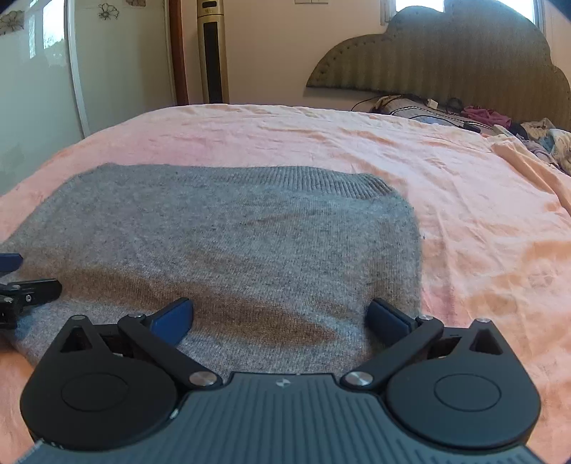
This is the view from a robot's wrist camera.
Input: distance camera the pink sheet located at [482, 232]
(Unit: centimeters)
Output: around 19.7 cm
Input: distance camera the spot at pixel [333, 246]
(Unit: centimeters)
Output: around 16.9 cm
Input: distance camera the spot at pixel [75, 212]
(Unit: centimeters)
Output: around 20.7 cm
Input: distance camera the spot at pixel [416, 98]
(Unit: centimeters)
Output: around 106.1 cm
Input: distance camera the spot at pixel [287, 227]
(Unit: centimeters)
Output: around 18.3 cm
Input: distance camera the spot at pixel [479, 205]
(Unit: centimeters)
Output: around 23.6 cm
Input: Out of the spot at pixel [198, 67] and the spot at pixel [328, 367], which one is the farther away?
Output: the spot at pixel [198, 67]
